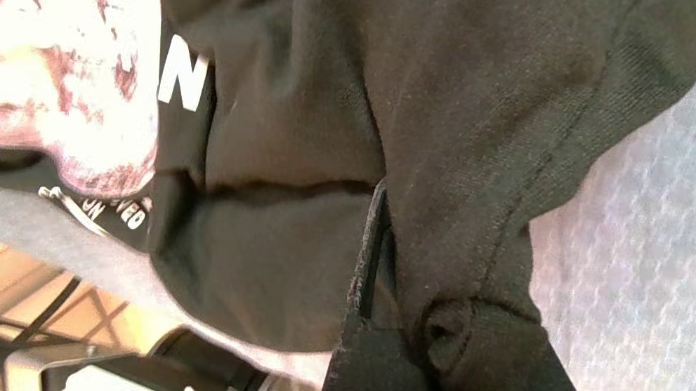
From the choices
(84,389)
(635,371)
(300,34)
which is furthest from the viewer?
(84,389)

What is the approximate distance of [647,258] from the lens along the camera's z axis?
0.141m

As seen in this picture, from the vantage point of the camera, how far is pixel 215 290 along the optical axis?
17.5 cm

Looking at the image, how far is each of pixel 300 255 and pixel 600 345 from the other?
117mm

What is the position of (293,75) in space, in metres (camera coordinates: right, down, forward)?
(-0.014, -0.032, 0.120)

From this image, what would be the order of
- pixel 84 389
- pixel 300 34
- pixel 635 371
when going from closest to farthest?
pixel 300 34
pixel 635 371
pixel 84 389

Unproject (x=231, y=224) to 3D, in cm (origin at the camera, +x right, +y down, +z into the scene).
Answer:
(-4.1, 1.0, 16.4)

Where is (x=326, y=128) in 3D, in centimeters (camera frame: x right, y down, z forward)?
(-0.6, -1.8, 12.4)

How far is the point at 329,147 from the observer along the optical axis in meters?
0.127

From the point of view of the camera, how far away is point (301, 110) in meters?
0.122

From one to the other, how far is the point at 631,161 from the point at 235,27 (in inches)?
4.94

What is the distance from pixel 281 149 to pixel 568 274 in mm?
109

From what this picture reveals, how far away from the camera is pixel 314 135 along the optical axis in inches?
4.95

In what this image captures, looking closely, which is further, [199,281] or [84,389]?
[84,389]

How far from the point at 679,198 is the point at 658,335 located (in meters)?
0.054

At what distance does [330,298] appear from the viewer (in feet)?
0.481

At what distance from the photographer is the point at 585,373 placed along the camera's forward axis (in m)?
0.172

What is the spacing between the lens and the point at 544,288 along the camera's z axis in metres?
0.163

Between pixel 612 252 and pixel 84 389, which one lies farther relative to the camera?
pixel 84 389

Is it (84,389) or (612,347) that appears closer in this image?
(612,347)

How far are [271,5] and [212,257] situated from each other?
0.092 m

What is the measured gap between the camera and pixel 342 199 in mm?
138

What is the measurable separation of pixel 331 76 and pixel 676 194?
10.9cm
